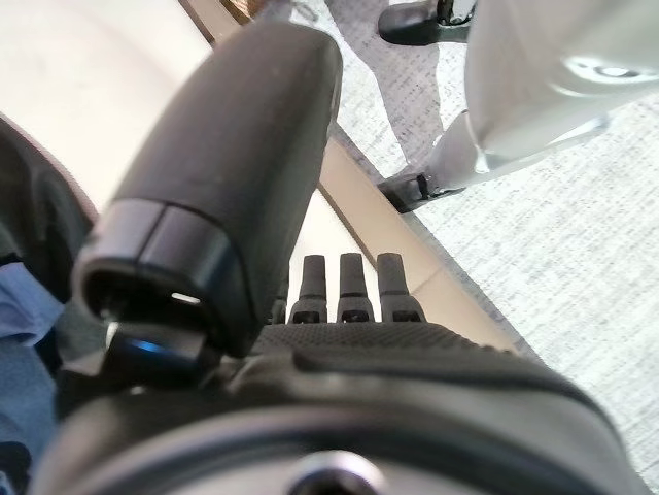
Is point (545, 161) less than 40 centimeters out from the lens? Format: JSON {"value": false}
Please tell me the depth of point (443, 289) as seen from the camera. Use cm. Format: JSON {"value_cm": 41.1}
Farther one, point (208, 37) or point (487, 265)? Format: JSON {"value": "point (487, 265)"}
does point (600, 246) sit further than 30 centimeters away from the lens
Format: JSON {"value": true}
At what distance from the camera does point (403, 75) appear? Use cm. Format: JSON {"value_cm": 67.2}
